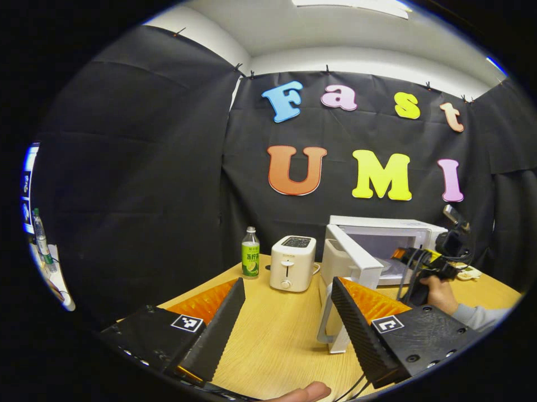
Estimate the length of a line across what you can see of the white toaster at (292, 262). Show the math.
Actual size ≈ 12.2 cm
Endpoints: (271, 261), (314, 265)
Size in pixels = √((314 - 271)² + (265 - 261)²) = 43 px
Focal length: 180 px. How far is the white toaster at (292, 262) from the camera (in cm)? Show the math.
Distance from the camera = focal length · actual size / size in pixels = 180 · 12.2 / 43 = 51.1 cm
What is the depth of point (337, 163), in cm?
88.2
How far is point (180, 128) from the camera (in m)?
0.647
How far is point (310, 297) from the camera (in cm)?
44.9
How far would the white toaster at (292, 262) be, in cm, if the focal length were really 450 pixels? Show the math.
Distance from the camera = focal length · actual size / size in pixels = 450 · 12.2 / 43 = 127.7 cm
